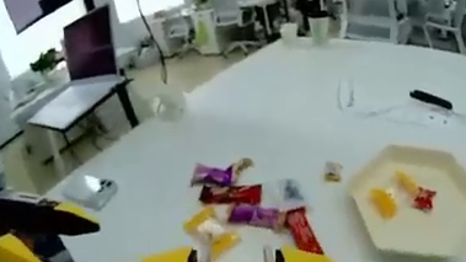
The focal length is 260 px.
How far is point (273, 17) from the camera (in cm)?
391.9
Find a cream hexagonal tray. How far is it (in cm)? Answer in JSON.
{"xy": [442, 233], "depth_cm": 23.6}
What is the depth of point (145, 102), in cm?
298.4
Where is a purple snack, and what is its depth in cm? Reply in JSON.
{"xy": [205, 175], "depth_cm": 42.6}
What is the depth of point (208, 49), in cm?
398.7
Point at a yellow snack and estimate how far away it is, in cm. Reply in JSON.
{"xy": [381, 198], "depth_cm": 30.2}
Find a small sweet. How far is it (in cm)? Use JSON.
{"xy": [258, 217], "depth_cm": 33.5}
